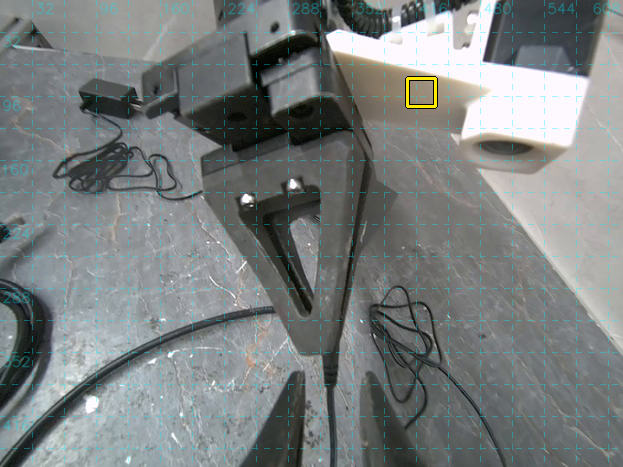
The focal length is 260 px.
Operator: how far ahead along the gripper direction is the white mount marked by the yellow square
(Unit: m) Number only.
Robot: 0.038
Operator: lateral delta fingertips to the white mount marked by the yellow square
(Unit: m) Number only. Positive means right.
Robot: 0.031
